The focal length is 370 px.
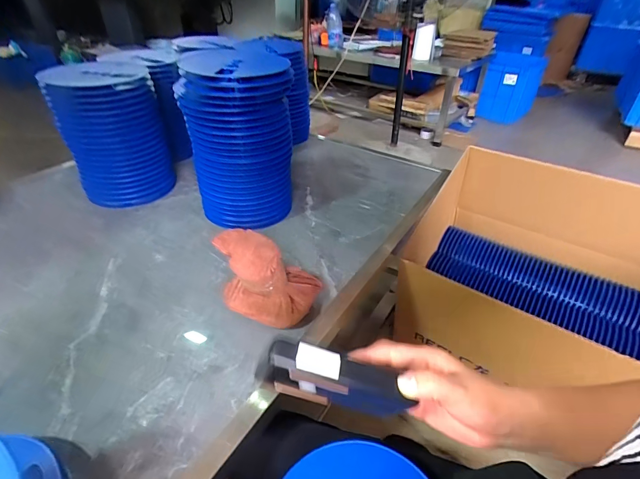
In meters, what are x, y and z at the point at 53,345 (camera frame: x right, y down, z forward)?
(-0.336, 0.134, 0.460)

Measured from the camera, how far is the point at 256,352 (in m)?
0.467

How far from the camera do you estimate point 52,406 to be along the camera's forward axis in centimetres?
40.0

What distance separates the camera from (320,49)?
265.4cm

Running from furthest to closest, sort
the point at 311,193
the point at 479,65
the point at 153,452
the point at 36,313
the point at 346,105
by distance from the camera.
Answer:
the point at 346,105 > the point at 479,65 > the point at 311,193 > the point at 36,313 > the point at 153,452

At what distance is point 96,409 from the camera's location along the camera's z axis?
1.315ft

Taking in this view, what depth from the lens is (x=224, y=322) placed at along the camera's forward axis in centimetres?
49.8

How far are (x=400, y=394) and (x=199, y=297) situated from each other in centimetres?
34.3

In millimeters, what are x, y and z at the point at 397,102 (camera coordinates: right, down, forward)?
(480, -853, 2271)

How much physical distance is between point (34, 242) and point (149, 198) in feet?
0.684

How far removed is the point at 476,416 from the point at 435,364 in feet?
0.163

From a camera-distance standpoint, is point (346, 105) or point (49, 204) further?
point (346, 105)

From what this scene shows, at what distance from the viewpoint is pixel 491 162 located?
949 millimetres

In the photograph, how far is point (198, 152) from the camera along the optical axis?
62.1cm

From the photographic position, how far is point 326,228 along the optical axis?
697 millimetres

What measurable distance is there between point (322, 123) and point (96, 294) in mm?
2334

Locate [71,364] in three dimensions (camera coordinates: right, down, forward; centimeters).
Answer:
(-30.2, 15.2, 44.3)

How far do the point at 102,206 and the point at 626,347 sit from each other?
1.141m

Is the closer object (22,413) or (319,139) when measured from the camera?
(22,413)

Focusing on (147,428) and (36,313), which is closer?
(147,428)

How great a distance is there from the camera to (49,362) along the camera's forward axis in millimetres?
444

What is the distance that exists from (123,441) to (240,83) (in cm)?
48.5

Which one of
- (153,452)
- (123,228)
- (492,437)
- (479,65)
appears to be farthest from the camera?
(479,65)
